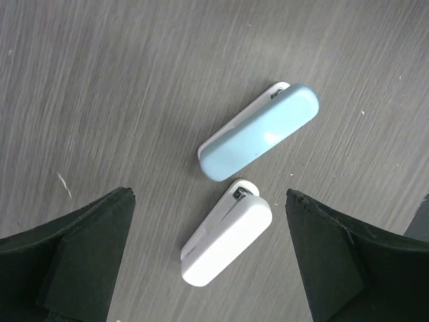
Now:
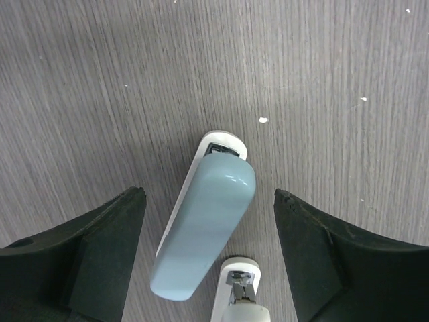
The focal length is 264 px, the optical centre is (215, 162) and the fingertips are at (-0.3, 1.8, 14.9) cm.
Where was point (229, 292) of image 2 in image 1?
[233, 203]
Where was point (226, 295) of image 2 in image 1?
[229, 207]
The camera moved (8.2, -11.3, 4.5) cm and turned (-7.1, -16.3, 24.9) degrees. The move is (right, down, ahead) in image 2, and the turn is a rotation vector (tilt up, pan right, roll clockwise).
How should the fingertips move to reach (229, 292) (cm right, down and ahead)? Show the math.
In image 1: (233, 203)
Lens distortion: small
Corrected for the turn = (233, 203) rotated by (7.1, 16.3, -24.9) degrees = (319, 144)
Disparity in y = 144 - 292 = -148 px
Pixels from centre = 144 - 162 = -18 px
Depth = (focal length * move down - pixels from centre * move ahead) / disparity = (264 * (-11.3) - (-18) * 4.5) / (-148) = (-2983.2 - (-81)) / (-148) = -2902.2 / (-148) = 19.6 cm
Right of the camera ≈ 1.1 cm
Down from the camera ≈ 9.8 cm
From the fingertips = (right, down, depth) - fingertips = (1.1, 9.8, 19.6) - (-0.3, 1.8, 14.9) = (1.4, 8.0, 4.7) cm
Would the fingertips close on that exact spot? no
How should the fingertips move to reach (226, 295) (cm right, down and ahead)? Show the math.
In image 1: (229, 207)
Lens distortion: small
Corrected for the turn = (229, 207) rotated by (7.1, 16.3, -24.9) degrees = (317, 149)
Disparity in y = 149 - 295 = -146 px
Pixels from centre = 149 - 162 = -13 px
Depth = (focal length * move down - pixels from centre * move ahead) / disparity = (264 * (-11.3) - (-13) * 4.5) / (-146) = (-2983.2 - (-58.5)) / (-146) = -2924.7 / (-146) = 20.0 cm
Right of the camera = (x - centre x) * depth / focal length = (226 - 215) * 20.0 / 264 = 0.8 cm
Down from the camera = (y - centre y) * depth / focal length = (295 - 162) * 20.0 / 264 = 10.1 cm
From the fingertips = (right, down, depth) - fingertips = (0.8, 10.1, 20.0) - (-0.3, 1.8, 14.9) = (1.1, 8.3, 5.1) cm
Would the fingertips close on that exact spot? no
